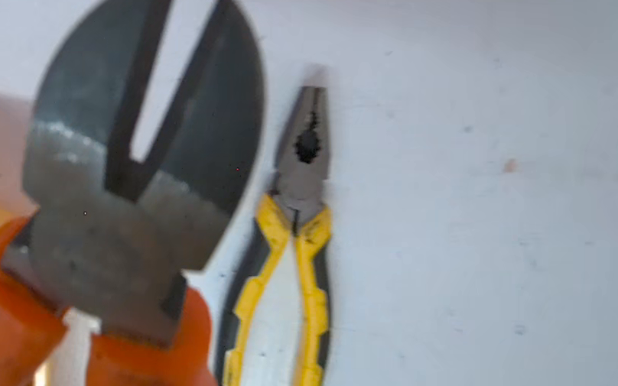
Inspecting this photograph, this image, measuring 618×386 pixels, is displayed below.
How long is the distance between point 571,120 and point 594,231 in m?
0.052

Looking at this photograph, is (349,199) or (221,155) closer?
(221,155)

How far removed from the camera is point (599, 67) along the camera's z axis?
0.294m

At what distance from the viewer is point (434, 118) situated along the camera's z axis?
279mm

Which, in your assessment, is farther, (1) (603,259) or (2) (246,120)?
(1) (603,259)

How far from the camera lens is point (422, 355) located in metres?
0.299

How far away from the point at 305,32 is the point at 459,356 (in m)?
0.171

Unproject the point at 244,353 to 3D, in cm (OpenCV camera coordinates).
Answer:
(-3.6, 7.8, 27.7)

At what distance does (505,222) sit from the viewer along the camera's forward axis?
296 millimetres

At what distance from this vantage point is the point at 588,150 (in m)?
0.299

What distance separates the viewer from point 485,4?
0.276 metres

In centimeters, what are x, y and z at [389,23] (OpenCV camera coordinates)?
(3.4, -7.5, 26.6)

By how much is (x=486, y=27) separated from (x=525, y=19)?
0.69 inches

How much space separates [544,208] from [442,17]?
0.100m

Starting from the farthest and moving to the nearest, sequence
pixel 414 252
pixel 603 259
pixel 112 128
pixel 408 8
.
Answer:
pixel 603 259
pixel 414 252
pixel 408 8
pixel 112 128

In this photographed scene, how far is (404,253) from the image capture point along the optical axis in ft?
0.940

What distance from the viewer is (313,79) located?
26.1cm

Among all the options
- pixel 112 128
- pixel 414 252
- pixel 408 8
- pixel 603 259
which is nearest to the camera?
pixel 112 128

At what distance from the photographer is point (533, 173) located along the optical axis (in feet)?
0.968

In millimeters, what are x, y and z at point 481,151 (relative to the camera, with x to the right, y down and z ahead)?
(76, -19, 287)

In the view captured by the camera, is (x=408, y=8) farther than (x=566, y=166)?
No

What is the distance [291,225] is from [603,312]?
0.529 feet

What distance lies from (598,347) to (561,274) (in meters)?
0.041
